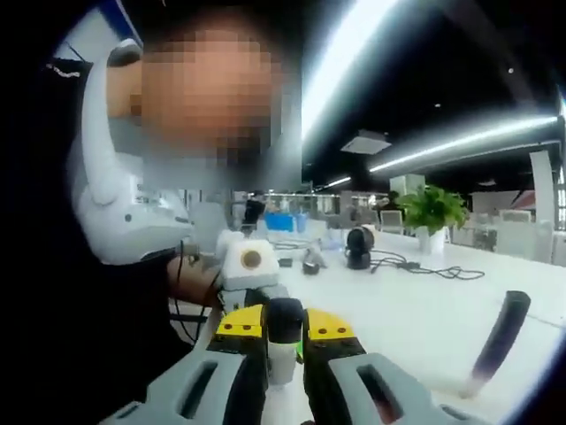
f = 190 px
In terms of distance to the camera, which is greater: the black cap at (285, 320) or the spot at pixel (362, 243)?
spot at pixel (362, 243)
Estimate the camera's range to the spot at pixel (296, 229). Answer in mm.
1611
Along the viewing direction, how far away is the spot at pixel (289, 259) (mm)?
710
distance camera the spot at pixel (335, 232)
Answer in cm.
91
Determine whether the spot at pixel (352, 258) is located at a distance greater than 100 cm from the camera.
no
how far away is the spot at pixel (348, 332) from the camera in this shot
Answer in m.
0.07
